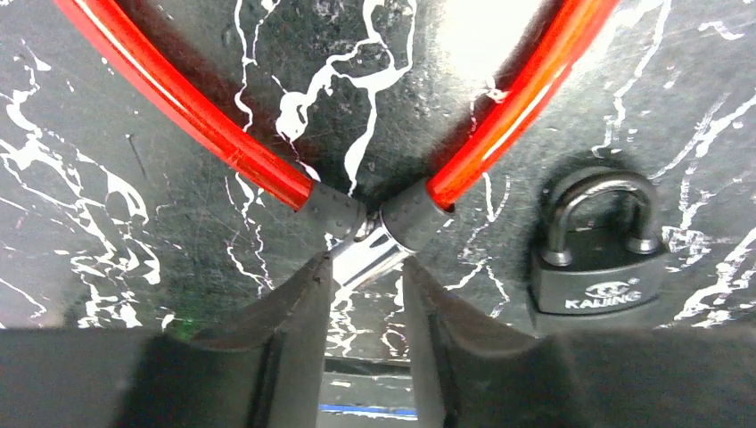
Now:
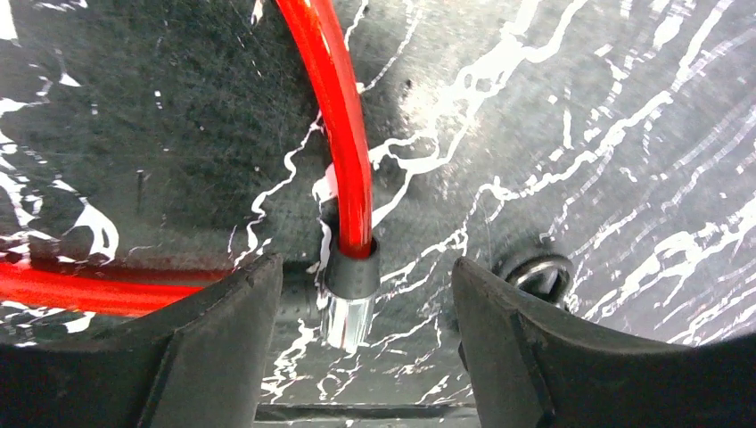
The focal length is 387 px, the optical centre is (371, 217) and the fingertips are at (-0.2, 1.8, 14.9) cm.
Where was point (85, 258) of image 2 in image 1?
[129, 219]
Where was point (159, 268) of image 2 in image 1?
[184, 224]
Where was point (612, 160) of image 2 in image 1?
[675, 13]
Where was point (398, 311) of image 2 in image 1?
[434, 259]
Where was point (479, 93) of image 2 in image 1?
out of view
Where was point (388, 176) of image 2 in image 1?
[348, 101]
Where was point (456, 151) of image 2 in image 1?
[415, 52]
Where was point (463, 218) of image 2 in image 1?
[465, 138]
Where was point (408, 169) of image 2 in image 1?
[368, 88]
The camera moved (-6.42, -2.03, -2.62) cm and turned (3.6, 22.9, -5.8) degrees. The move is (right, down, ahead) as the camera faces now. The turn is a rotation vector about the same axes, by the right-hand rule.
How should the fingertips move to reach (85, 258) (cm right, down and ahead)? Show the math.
Same point in image 1: (129, 219)
Lens distortion: small
With the camera's turn undone = (129, 219) rotated by (-3.6, -22.9, 5.8) degrees = (-180, 204)
Parallax in x = -180 - 85 = -265 px
Pixels from centre = -180 - 371 = -551 px
Depth = (focal length * move right - pixels from centre * move ahead) / parallax = (387 * (-6.42) - (-551) * (-2.62)) / (-265) = (-2484.54 - 1443.62) / (-265) = -3928.16 / (-265) = 14.8 cm
Right of the camera ~ -11.1 cm
Down from the camera ~ 1.6 cm
From the fingertips = (right, down, depth) - fingertips = (-11.1, 1.6, 14.8) - (-0.2, 1.8, 14.9) = (-10.9, -0.2, -0.1) cm
Between the fingers? no
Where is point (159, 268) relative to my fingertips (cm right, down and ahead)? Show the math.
Same point in image 1: (184, 224)
Lens distortion: small
With the camera's turn undone = (184, 224) rotated by (-3.6, -22.9, 5.8) degrees = (-71, 220)
Parallax in x = -71 - 159 = -230 px
Pixels from centre = -71 - 371 = -442 px
Depth = (focal length * move right - pixels from centre * move ahead) / parallax = (387 * (-6.42) - (-442) * (-2.62)) / (-230) = (-2484.54 - 1158.04) / (-230) = -3642.58 / (-230) = 15.8 cm
Right of the camera = (x - centre x) * depth / focal length = (159 - 371) * 15.8 / 387 = -8.7 cm
Down from the camera = (y - centre y) * depth / focal length = (268 - 217) * 15.8 / 387 = 2.1 cm
From the fingertips = (right, down, depth) - fingertips = (-8.7, 2.1, 15.8) - (-0.2, 1.8, 14.9) = (-8.5, 0.3, 0.9) cm
Between the fingers? no
